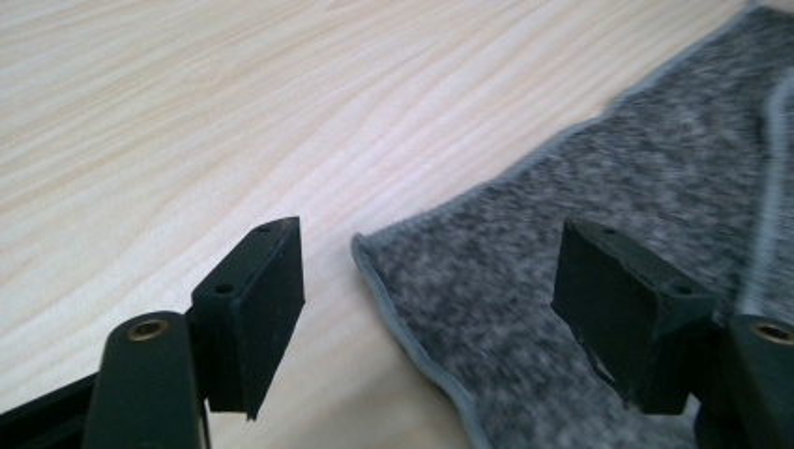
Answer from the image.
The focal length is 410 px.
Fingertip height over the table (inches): 1.8
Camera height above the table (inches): 5.9
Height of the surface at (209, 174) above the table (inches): 0.0
